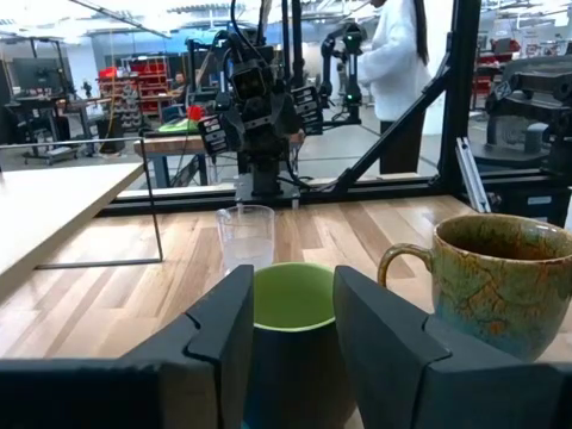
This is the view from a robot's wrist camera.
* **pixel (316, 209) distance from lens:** 29.7in
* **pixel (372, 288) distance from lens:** 3.5in
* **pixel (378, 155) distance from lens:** 29.2in
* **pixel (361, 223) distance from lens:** 26.5in
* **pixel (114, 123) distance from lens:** 190.9in
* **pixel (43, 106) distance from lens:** 180.0in
